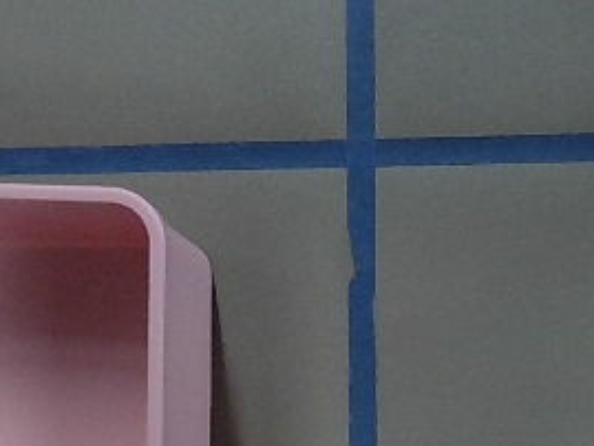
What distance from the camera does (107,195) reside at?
0.28m

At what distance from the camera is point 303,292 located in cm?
37.4

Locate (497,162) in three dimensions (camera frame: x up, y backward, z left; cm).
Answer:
(2.2, -36.8, -7.3)

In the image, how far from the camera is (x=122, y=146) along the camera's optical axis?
15.19 inches

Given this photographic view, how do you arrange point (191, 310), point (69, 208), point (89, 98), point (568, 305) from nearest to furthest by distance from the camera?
point (69, 208)
point (191, 310)
point (568, 305)
point (89, 98)

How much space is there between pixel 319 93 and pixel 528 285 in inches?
4.07

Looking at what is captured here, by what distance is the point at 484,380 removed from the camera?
0.36m

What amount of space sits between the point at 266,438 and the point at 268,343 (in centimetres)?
3.5

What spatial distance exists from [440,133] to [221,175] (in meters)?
0.08

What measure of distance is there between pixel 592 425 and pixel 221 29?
0.20 metres

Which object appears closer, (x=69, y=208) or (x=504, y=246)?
(x=69, y=208)

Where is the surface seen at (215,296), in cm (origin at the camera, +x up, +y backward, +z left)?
(-2.7, -37.8, 3.0)

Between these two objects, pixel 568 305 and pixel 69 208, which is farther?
pixel 568 305

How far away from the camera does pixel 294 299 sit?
374 millimetres

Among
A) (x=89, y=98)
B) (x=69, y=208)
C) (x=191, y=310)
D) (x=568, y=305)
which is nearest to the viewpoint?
(x=69, y=208)

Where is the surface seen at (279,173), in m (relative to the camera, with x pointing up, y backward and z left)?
(0.018, -0.378, 0.006)

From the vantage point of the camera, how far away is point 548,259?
14.32 inches

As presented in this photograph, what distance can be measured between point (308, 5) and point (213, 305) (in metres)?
0.12

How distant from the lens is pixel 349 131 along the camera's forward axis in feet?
1.23

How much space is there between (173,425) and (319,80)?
14.5 cm

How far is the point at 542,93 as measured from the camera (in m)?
0.37

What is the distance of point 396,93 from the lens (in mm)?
375

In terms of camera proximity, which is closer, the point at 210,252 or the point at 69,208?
the point at 69,208
